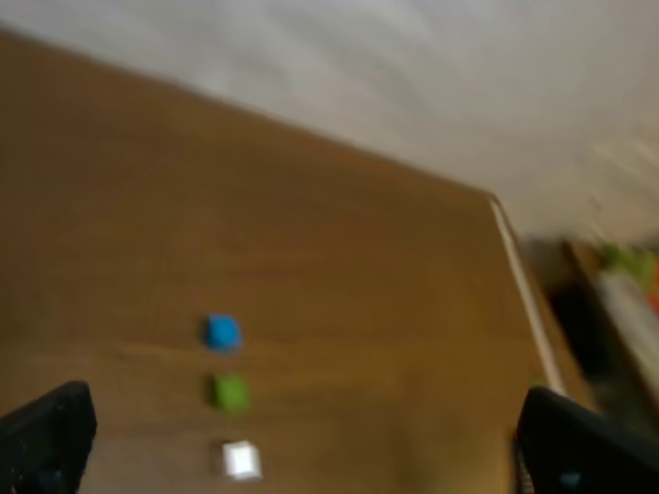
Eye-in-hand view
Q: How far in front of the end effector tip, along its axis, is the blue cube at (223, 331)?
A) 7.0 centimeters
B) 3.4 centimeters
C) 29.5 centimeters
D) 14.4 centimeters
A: C
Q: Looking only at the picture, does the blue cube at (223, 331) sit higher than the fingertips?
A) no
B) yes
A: B
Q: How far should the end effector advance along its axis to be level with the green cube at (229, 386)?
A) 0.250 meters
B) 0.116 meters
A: A
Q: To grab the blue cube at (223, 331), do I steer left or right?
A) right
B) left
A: B
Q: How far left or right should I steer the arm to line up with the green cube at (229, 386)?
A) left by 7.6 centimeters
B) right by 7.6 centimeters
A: A
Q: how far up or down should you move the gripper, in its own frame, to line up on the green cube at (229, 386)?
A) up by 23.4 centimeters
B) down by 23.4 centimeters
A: B
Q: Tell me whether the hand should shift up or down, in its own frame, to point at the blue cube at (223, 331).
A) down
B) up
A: A
